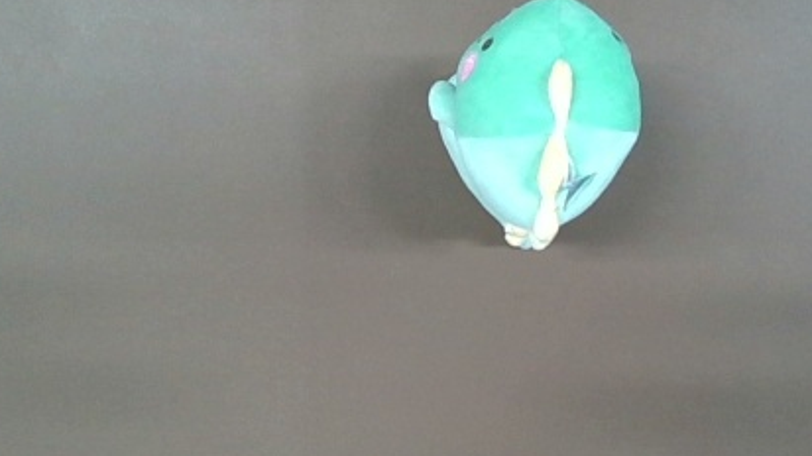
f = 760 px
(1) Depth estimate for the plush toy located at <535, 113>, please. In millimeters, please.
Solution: It's about 386 mm away.
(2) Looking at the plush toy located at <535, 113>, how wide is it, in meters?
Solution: It measures about 0.115 m.
